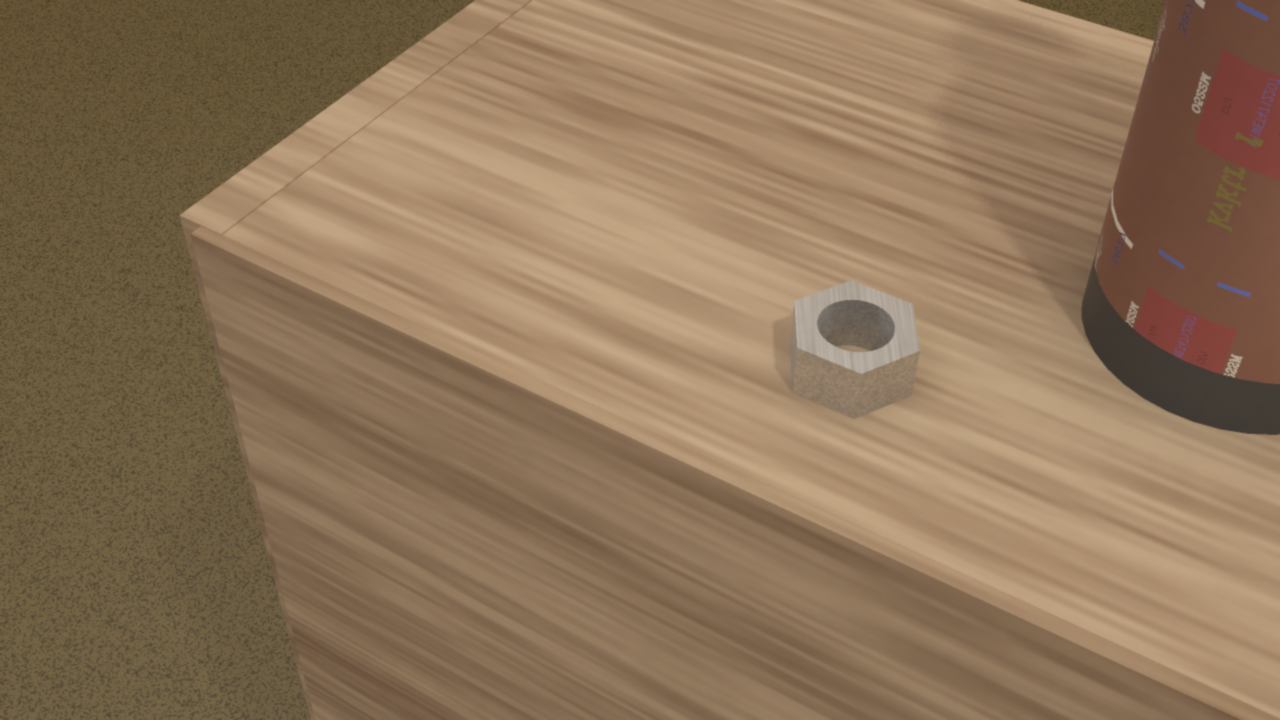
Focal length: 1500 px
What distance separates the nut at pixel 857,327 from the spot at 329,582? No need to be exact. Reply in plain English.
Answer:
Straight-line distance, the nut at pixel 857,327 to the spot at 329,582: 19 cm.
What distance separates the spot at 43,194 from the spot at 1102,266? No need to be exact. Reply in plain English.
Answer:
Straight-line distance, the spot at 43,194 to the spot at 1102,266: 108 cm.
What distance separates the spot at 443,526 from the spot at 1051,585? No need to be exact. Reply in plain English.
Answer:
Straight-line distance, the spot at 443,526 to the spot at 1051,585: 16 cm.
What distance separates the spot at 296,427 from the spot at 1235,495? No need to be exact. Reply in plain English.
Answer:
Straight-line distance, the spot at 296,427 to the spot at 1235,495: 23 cm.
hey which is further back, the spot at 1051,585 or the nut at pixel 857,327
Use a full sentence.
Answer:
In terms of distance to the camera, between the spot at 1051,585 and the nut at pixel 857,327 the larger belongs to the nut at pixel 857,327.
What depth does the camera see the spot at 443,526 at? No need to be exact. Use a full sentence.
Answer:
The spot at 443,526 has a depth from the camera of 38 cm.
